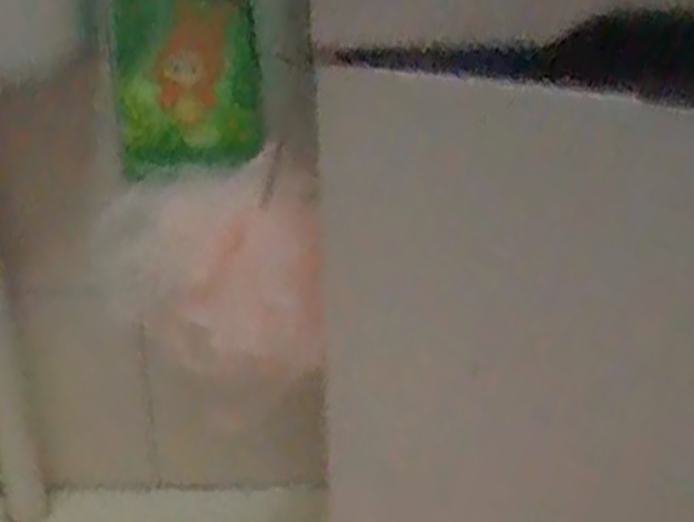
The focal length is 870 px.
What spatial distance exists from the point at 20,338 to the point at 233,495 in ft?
1.084

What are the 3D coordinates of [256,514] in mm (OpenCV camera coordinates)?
(-114, 315, 1095)

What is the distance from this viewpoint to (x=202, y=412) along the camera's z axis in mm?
1026

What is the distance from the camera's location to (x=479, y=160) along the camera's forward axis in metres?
0.500

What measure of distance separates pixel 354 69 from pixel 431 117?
62mm

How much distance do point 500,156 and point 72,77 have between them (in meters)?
0.533

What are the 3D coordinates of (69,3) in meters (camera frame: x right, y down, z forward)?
(-0.269, -0.249, 0.825)

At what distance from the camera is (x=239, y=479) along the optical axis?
1.087 m

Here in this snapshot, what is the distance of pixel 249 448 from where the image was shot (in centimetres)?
105.5

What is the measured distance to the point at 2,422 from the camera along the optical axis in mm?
1031

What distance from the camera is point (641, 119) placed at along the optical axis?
320 millimetres

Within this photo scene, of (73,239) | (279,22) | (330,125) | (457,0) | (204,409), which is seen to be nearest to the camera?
(457,0)

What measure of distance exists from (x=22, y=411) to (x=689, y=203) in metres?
0.883

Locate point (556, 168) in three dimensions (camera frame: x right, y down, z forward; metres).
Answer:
(0.101, -0.045, 0.429)

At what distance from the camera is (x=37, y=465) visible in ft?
3.489

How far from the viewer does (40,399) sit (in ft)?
3.331

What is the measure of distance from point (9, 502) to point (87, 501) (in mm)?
110

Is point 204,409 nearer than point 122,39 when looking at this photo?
No

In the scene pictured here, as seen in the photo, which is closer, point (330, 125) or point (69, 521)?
point (330, 125)

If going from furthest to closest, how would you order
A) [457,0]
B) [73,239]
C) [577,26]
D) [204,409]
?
[204,409] → [73,239] → [457,0] → [577,26]

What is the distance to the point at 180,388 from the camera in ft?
3.308

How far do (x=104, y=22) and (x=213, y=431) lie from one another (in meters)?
0.489

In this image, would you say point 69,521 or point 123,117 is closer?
point 123,117
